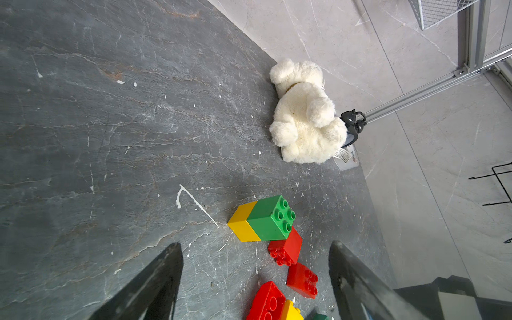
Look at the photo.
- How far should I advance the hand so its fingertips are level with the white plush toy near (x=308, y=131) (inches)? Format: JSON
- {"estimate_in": 10.5}
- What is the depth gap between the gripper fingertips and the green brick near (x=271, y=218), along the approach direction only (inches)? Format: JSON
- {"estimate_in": 3.0}
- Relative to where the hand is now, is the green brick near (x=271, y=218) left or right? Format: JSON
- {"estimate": "right"}
